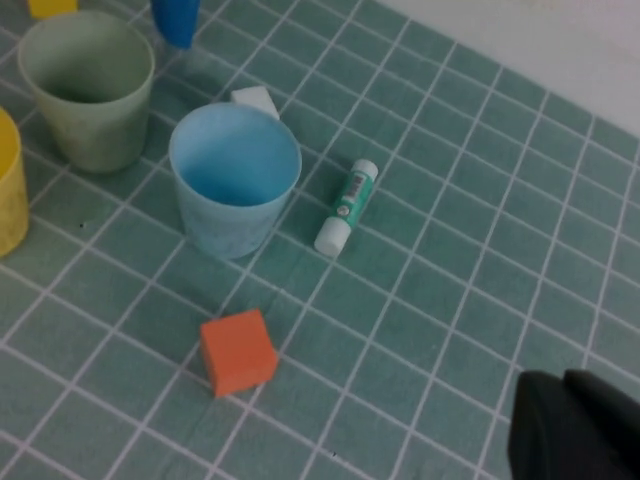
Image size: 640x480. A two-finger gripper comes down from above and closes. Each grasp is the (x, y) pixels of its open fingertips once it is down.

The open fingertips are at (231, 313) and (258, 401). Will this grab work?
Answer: Yes

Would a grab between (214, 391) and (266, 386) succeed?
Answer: No

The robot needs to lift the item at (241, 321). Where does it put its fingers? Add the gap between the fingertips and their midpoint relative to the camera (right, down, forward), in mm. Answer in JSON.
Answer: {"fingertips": [[186, 374], [277, 346]], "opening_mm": 58, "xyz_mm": [-49, 69, 372]}

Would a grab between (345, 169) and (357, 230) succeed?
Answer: No

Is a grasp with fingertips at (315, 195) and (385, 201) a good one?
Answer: Yes

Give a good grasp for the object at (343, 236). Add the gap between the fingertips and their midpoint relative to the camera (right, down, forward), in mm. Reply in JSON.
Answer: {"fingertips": [[328, 166], [371, 242]], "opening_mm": 71, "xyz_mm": [27, -34, 454]}

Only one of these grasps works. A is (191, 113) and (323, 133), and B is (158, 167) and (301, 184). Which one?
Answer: B

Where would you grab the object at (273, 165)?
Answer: [[158, 168], [301, 196]]

